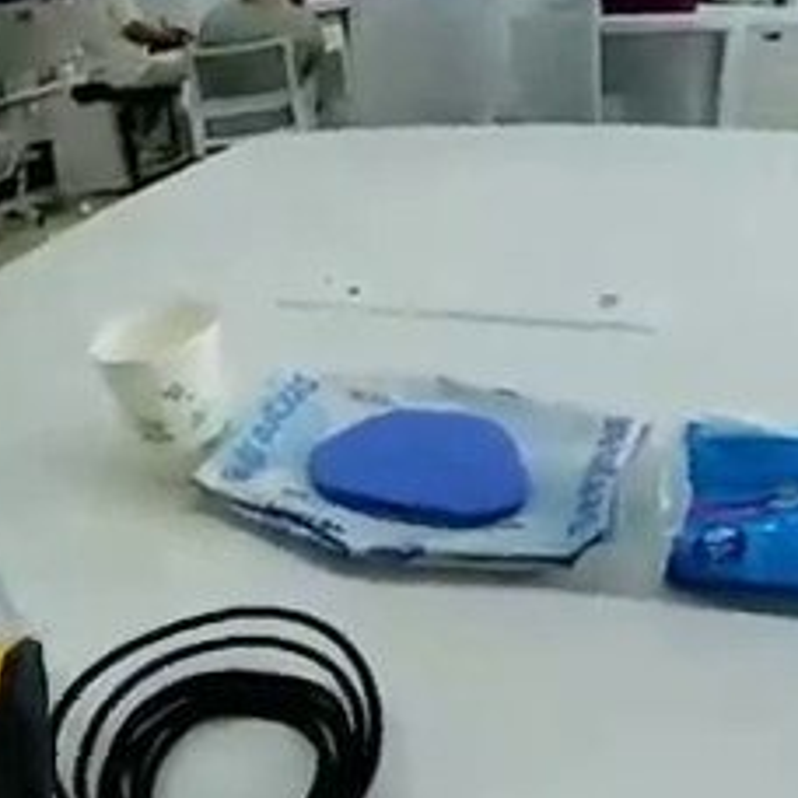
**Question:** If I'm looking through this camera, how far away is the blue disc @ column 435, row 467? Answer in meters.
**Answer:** 0.365 m, roughly.

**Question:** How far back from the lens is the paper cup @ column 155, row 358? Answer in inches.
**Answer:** That's 14.0 in.

